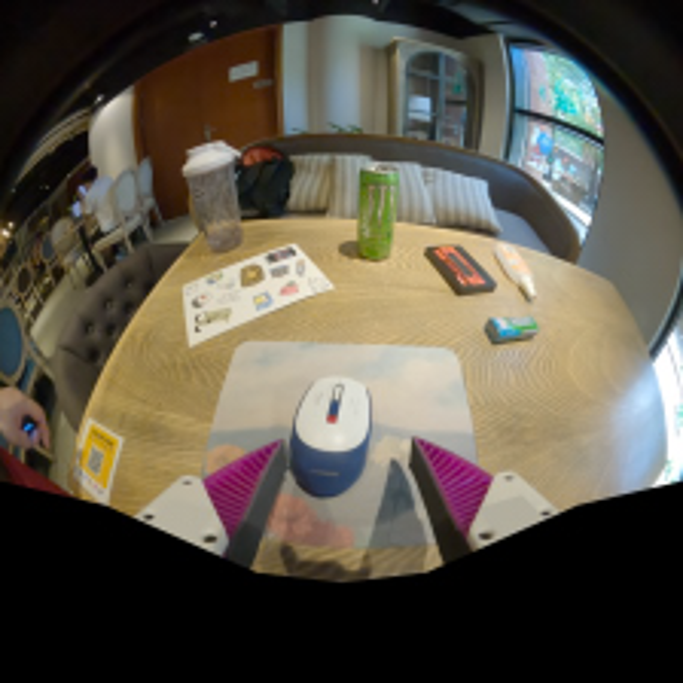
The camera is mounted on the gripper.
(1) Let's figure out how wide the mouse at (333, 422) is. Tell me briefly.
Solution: 59 mm wide.
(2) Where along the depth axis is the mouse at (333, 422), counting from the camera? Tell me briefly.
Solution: Around 203 mm.
